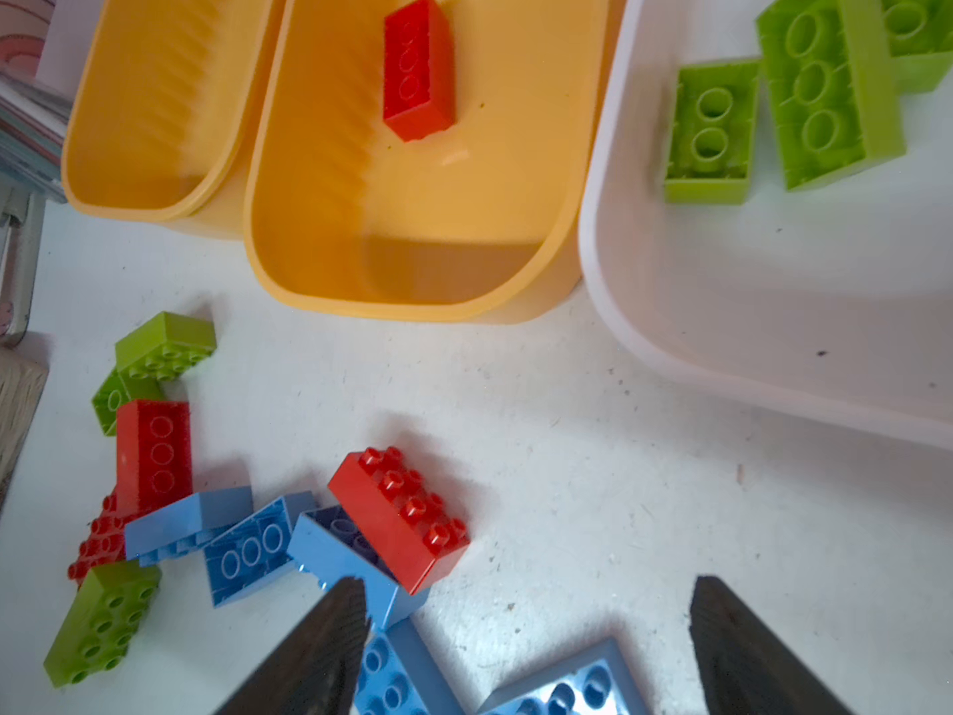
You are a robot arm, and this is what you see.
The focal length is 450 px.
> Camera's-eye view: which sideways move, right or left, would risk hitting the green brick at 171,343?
Left
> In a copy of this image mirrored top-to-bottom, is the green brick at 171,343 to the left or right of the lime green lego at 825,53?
Left
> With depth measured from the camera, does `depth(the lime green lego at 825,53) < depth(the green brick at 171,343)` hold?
Yes
